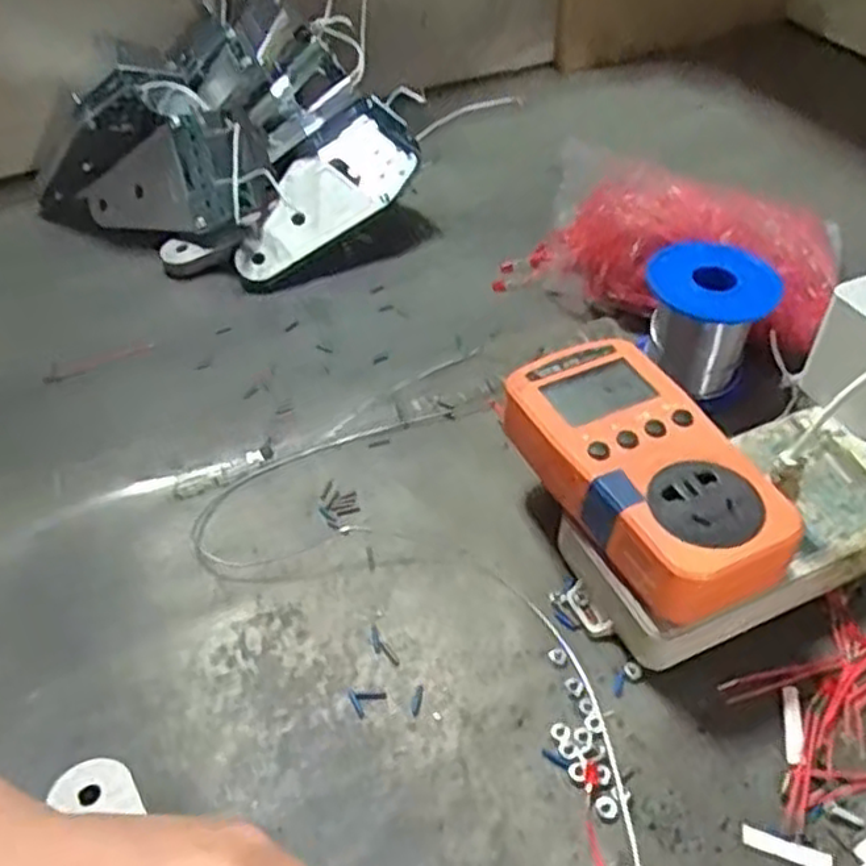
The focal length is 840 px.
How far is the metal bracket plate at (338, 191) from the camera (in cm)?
53.4
